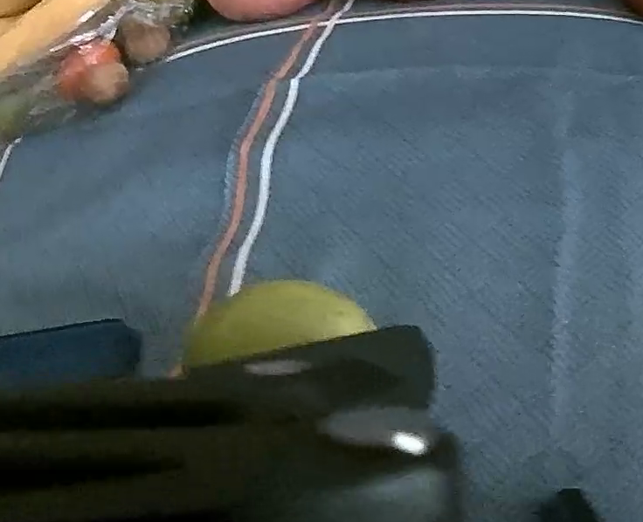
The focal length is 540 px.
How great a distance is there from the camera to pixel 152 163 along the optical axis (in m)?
0.22

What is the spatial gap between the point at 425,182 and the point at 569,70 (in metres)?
0.07

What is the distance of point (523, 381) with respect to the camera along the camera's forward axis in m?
0.12

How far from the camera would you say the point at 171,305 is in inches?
6.73

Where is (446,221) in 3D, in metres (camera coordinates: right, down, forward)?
(0.036, -0.012, 0.153)

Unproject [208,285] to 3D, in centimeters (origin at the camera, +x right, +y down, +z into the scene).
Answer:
(-3.6, 0.7, 17.0)

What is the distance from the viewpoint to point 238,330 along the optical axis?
0.395ft

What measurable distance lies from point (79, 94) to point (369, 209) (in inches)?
7.75

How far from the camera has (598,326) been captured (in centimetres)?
12.2

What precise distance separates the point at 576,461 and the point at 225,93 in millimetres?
198

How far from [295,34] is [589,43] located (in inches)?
5.12

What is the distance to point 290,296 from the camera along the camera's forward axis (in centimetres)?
12.1

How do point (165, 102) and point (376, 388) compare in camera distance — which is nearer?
point (376, 388)

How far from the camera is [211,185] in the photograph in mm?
195

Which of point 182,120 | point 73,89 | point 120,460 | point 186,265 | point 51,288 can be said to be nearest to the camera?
point 120,460

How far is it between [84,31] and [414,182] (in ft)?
0.59

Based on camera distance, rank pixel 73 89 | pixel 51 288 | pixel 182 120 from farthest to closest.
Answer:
pixel 73 89 > pixel 182 120 > pixel 51 288

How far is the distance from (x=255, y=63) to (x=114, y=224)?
0.10 m

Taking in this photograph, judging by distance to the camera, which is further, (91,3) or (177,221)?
(91,3)

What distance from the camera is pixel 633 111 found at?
155mm

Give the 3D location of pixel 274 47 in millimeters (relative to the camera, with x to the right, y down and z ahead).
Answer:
(-24, -100, 238)

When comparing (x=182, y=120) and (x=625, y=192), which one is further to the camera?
(x=182, y=120)

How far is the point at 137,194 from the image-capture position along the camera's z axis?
0.686 ft
